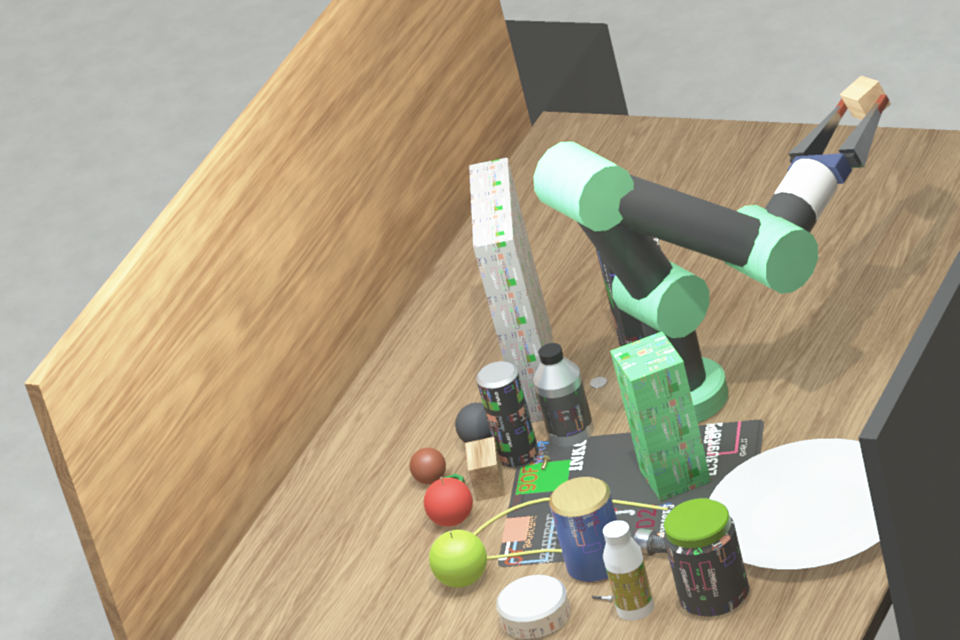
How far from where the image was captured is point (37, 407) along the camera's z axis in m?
4.519

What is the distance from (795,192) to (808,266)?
0.097 meters

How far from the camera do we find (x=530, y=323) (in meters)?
4.859

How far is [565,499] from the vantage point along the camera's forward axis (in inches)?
181.45

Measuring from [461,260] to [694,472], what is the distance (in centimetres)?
67.8

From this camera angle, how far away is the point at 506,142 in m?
5.542

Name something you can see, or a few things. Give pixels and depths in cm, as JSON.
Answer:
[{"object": "ball", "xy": [427, 465], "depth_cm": 485.4}, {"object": "can", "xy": [507, 414], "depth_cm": 482.0}]

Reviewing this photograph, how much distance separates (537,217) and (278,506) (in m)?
0.660

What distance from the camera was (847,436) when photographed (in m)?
4.774

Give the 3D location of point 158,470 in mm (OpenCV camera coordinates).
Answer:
(-394, 184, 4745)

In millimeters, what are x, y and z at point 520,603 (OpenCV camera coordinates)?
(48, 336, 4587)

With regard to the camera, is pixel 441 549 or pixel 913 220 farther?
pixel 913 220

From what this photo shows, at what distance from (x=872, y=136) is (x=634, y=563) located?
67.8cm

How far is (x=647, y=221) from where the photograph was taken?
15.333 feet

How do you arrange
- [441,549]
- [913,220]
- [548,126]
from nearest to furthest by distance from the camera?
[441,549]
[913,220]
[548,126]

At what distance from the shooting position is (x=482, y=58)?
5457 mm

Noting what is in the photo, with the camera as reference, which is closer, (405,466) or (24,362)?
(405,466)

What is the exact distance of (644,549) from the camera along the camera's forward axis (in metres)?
4.649
